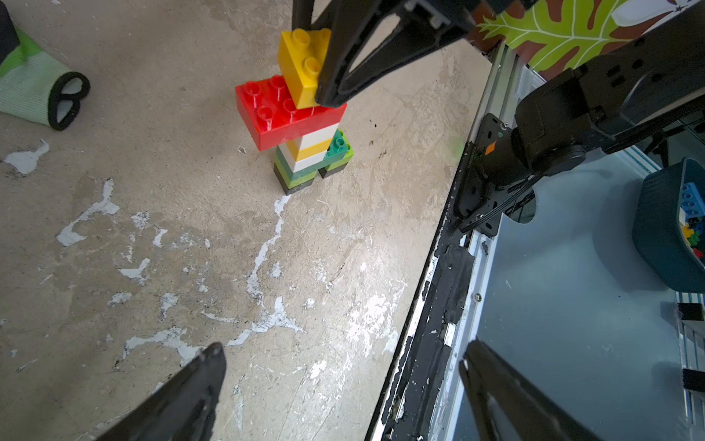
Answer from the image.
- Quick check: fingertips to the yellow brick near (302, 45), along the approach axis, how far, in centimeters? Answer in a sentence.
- The forward distance from the fingertips along the tool axis to the yellow brick near (302, 45) is 9.1 centimeters.
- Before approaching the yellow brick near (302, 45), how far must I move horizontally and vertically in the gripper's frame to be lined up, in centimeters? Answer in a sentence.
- The in-plane displacement from the gripper axis to the yellow brick near (302, 45) amounts to 2.5 centimeters left and 10.4 centimeters up.
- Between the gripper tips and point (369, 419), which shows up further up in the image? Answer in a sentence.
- In the image, the gripper tips appear further up.
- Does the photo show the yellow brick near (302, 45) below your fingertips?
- No.
